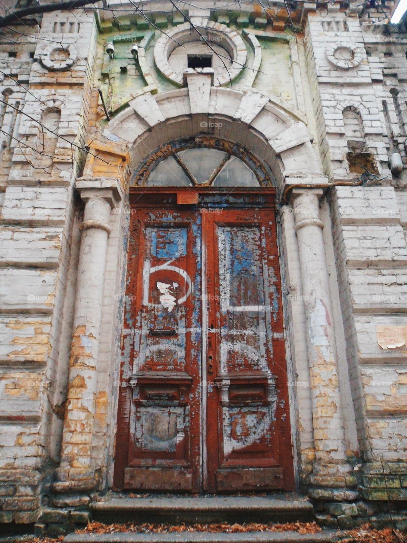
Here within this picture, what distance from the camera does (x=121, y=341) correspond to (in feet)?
15.6

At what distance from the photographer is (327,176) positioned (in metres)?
5.16

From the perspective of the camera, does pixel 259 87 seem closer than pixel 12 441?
No

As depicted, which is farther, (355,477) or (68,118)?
(68,118)

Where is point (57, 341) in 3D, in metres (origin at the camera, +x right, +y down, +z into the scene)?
(-1.57, 0.76, 4.40)

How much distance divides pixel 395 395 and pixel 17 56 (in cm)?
641

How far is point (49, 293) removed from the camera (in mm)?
4333

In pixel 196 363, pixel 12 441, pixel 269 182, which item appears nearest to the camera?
pixel 12 441

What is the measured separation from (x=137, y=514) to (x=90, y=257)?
2.63 metres

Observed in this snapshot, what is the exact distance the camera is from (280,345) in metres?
4.77

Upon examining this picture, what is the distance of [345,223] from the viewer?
4773 millimetres

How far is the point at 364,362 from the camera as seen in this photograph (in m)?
4.21

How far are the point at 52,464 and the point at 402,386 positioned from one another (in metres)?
3.59

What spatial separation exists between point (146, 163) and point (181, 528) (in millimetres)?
4353

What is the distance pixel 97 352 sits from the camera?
4380 mm

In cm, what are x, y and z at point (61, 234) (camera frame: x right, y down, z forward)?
(-160, -41, 458)

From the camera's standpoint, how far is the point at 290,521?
374 centimetres

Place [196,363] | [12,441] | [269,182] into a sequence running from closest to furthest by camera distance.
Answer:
[12,441]
[196,363]
[269,182]

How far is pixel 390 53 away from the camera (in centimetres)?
590

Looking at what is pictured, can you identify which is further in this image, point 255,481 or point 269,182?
point 269,182

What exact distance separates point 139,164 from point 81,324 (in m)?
2.47

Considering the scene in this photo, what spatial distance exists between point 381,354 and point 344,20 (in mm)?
4842

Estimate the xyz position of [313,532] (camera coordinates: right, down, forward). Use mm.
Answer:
(955, 2262, 3539)
